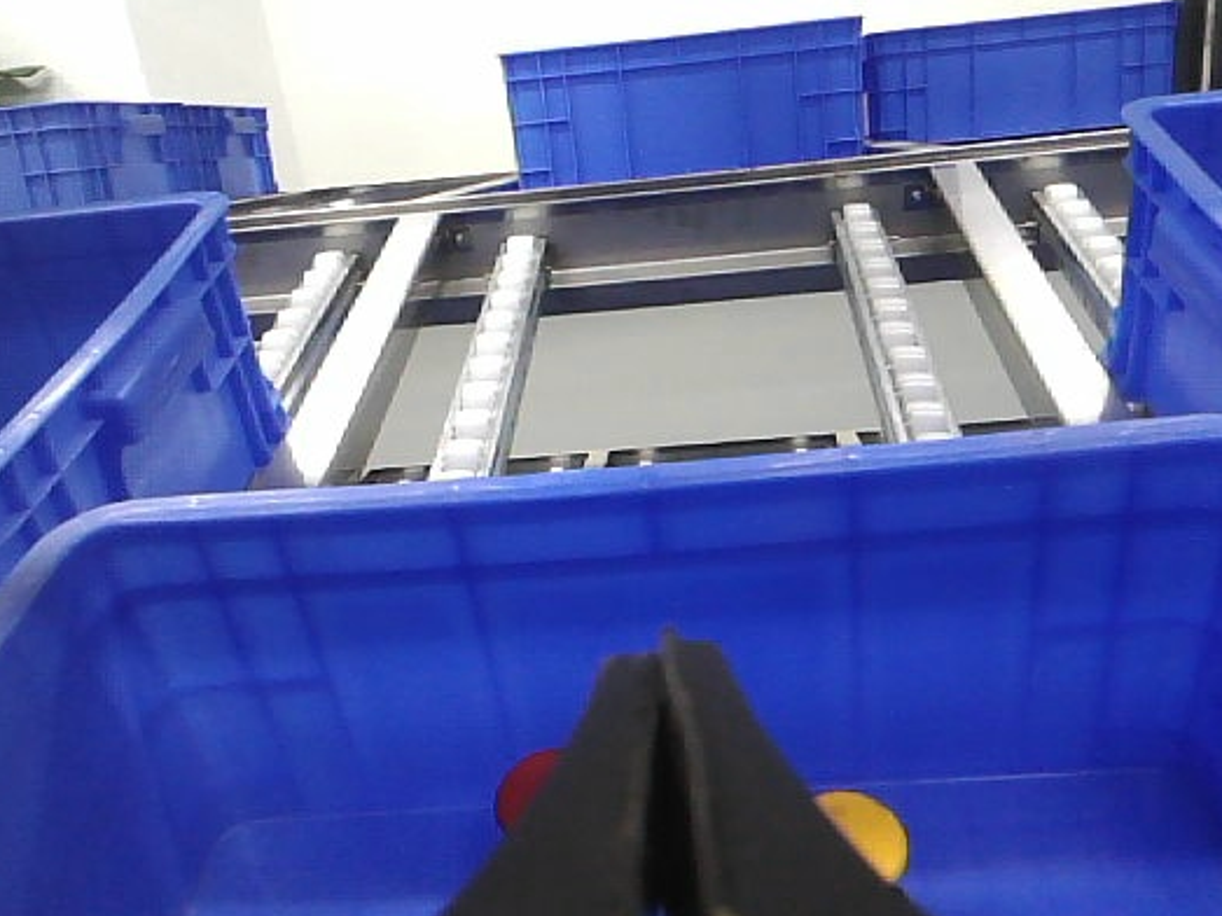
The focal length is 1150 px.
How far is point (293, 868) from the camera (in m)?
0.472
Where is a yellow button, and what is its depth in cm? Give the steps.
Position in the image: (868, 823)
Opposite edges: (838, 790), (905, 865)
Size in the image = sqrt((905 - 838)**2 + (865 - 790)**2) = 101 px
Actual size ~ 3.1 cm
Distance from the camera = focal length * actual size / size in the image = 1150 * 3.1 / 101 = 35.3 cm
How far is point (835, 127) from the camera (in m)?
1.416
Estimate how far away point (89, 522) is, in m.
0.414
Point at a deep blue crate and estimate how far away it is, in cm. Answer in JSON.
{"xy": [209, 753], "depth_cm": 46.8}
